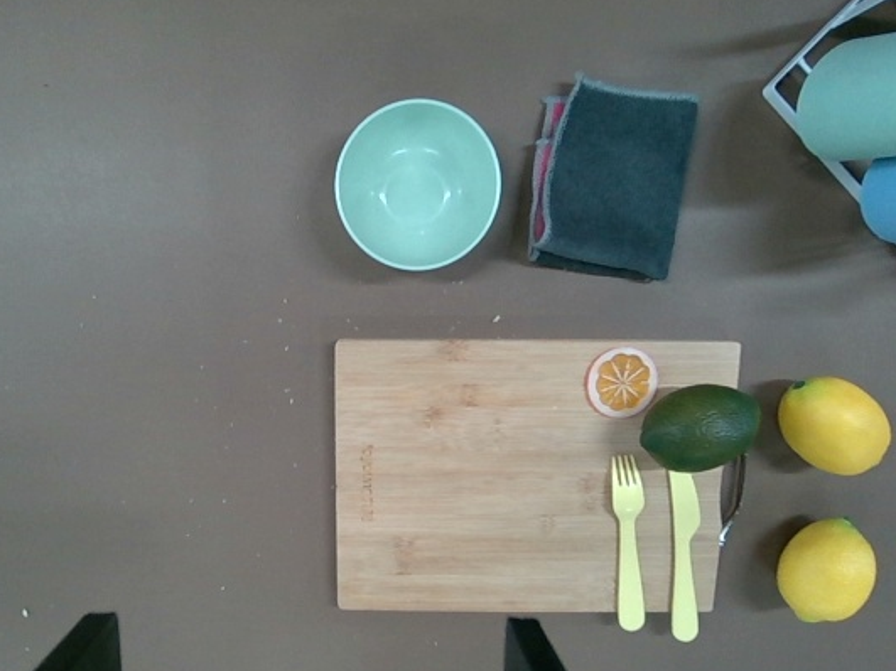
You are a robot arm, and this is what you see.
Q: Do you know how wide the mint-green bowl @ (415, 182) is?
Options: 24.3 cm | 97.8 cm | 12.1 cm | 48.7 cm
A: 12.1 cm
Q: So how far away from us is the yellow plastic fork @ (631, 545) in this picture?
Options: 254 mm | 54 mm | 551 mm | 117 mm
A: 551 mm
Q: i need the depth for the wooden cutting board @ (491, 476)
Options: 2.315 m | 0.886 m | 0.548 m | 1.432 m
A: 0.548 m
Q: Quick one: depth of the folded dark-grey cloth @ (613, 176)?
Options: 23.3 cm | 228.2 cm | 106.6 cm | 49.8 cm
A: 49.8 cm
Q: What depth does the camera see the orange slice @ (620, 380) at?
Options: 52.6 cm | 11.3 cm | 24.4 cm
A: 52.6 cm
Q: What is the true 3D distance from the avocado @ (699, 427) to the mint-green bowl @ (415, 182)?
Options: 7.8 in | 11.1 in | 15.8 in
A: 11.1 in
